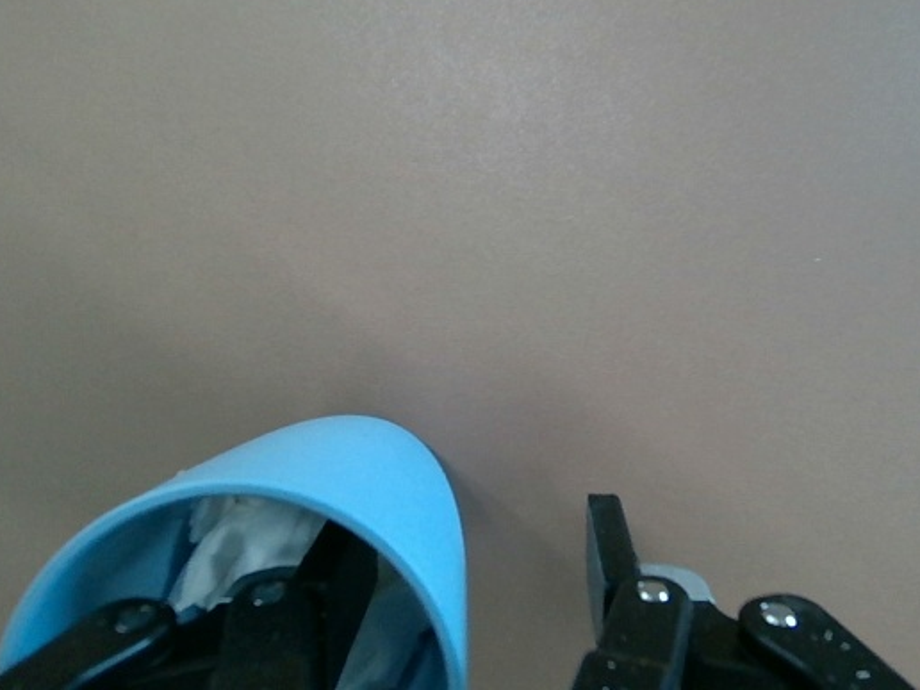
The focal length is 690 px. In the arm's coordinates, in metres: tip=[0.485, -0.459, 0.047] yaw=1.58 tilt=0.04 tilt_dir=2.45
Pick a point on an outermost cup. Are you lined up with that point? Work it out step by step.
Outermost cup: pixel (361, 471)
Spot straight below the gripper: (479, 531)
Gap right in the image ~ -0.023 m
Gap up in the image ~ 0.024 m
Image right, in the arm's axes = (cos(yaw), sin(yaw)) = (cos(1.58), sin(1.58)) = (-0.009, 1.000)
Image up, in the arm's axes = (-sin(yaw), cos(yaw)) = (-1.000, -0.009)
Move = gap right * image right + gap up * image up = -0.023 * (-0.009, 1.000) + 0.024 * (-1.000, -0.009) = (-0.024, -0.023) m
Goal = tip + move = (0.485, -0.459) + (-0.024, -0.023) = (0.461, -0.482) m
Distance to move = sqrt((-0.024)**2 + (-0.023)**2) = 0.033 m
Lined up (within 0.02 m)? 0.033 >= 0.02, so no
